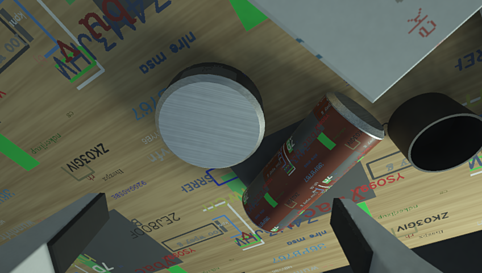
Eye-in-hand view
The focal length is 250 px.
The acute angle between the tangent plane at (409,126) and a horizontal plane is 90°.
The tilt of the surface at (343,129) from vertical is 59°.
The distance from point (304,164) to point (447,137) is 14 cm.
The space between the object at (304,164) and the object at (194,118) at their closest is 2 cm.
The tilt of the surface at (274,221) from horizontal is 3°.
